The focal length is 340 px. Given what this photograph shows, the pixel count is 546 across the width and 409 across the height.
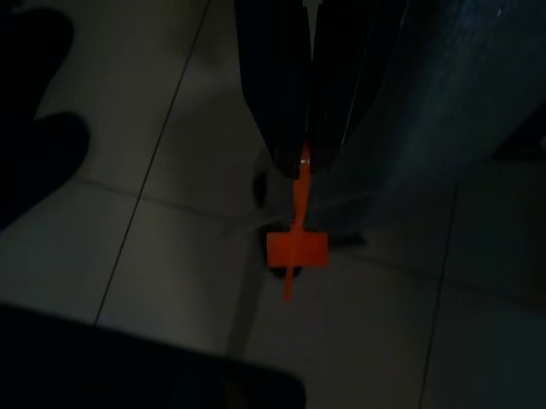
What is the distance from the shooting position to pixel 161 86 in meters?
0.693

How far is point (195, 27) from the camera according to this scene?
2.353ft

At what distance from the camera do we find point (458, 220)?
2.294ft

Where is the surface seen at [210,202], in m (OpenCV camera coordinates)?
(-0.123, -0.018, 0.661)

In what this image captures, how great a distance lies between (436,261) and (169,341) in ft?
1.779

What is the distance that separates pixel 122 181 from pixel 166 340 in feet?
1.025

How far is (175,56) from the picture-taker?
0.705m

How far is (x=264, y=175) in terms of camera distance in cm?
67.5

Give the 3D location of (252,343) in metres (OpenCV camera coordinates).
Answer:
(-0.040, 0.247, 0.631)

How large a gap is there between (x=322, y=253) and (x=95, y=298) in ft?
2.038

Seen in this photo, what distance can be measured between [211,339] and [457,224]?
0.545 metres

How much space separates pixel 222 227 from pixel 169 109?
0.265 metres

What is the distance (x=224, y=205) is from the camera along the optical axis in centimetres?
66.1

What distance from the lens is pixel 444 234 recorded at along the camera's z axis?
69.2 cm

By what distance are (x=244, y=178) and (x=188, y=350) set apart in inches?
13.36

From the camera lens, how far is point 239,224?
0.657 meters

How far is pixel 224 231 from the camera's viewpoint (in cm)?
65.4

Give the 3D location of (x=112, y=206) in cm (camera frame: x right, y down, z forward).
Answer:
(-31.0, -1.0, 64.8)
